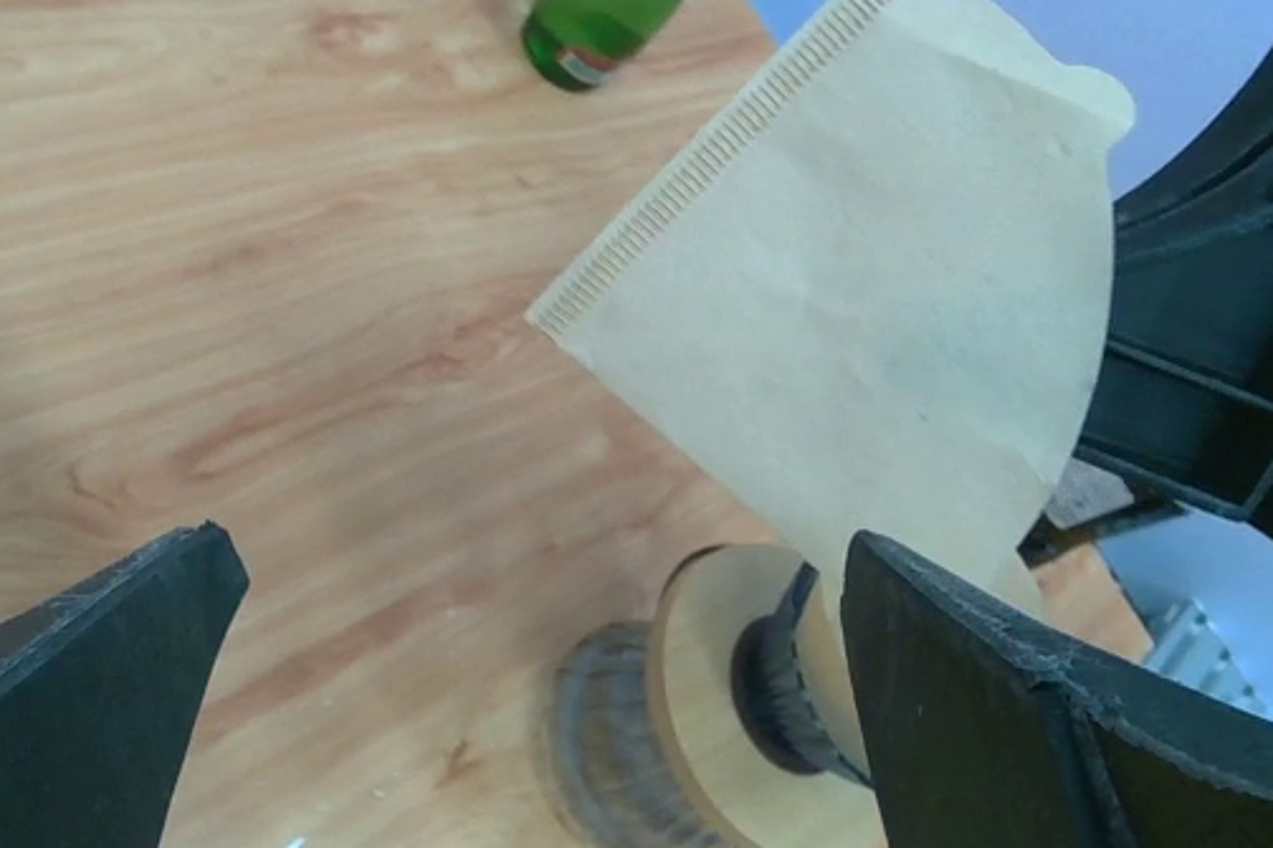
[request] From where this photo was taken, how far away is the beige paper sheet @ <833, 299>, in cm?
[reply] I'd estimate 21.8 centimetres.
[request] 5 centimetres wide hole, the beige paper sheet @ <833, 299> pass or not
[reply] no
